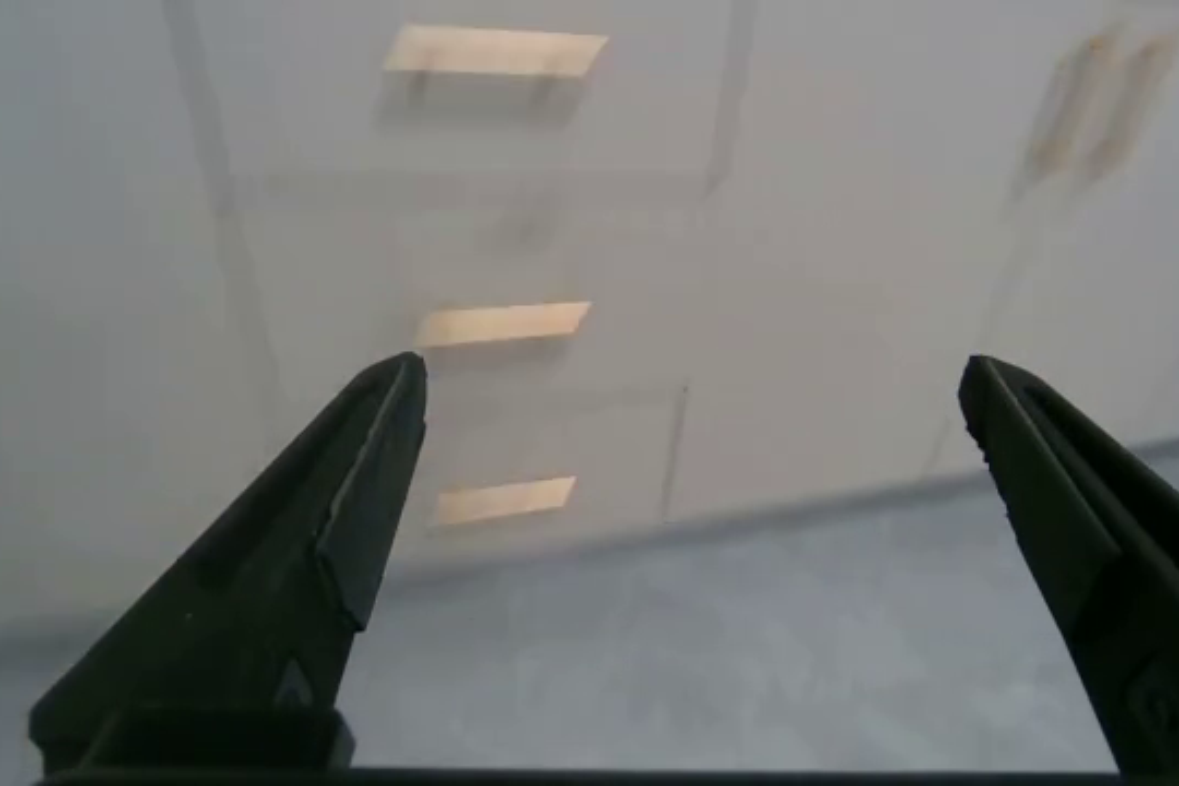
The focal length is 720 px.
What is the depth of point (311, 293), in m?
0.55
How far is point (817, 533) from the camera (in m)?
0.95
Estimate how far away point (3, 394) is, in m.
0.53
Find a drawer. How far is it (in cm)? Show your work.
Location: (322, 112)
Opposite edges: (215, 88), (719, 88)
Apparent size = 719 - 215 = 504 px
True size ~ 35.4 cm
Distance = focal length * true size / apparent size = 720 * 35.4 / 504 = 50.6 cm
